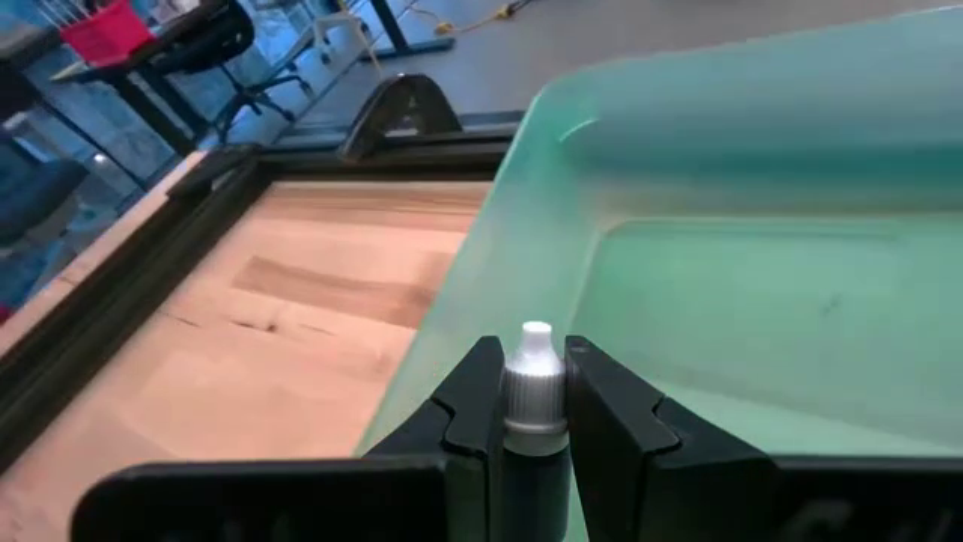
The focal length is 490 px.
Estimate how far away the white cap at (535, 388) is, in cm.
9.6
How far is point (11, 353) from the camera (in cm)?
30.5
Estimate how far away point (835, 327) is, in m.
0.147
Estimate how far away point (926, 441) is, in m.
0.121
